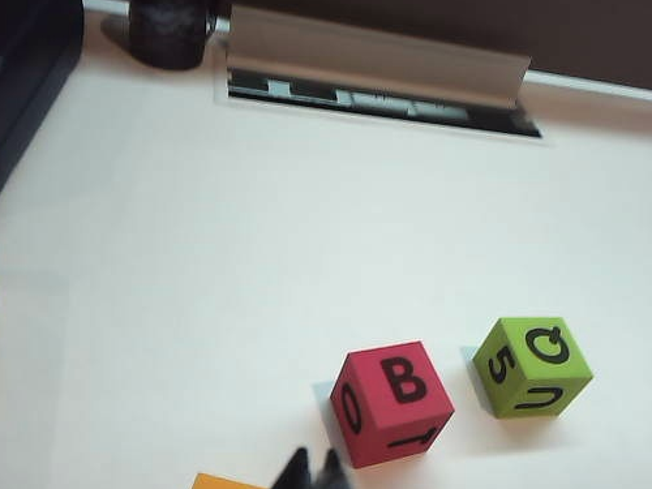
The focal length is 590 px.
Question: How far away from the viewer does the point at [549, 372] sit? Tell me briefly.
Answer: Its depth is about 14.8 inches.

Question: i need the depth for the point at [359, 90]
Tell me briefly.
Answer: It's roughly 27.1 inches from the lens.

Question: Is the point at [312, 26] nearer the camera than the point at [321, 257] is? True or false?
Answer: false

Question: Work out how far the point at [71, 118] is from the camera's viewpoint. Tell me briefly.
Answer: About 21.1 inches.

